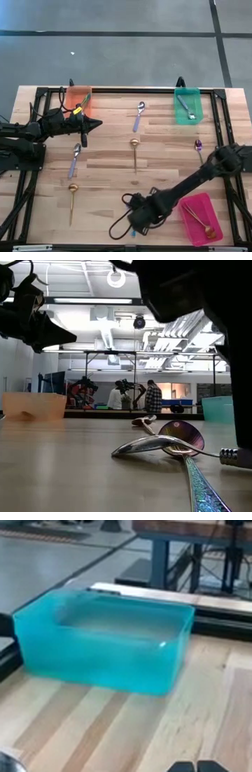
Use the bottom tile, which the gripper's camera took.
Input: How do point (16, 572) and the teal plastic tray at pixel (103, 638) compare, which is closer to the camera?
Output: The teal plastic tray at pixel (103, 638).
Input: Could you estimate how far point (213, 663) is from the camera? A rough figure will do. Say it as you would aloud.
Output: Fifty-eight centimetres.
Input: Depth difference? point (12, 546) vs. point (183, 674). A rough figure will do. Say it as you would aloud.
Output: Four hundred twenty-two centimetres.
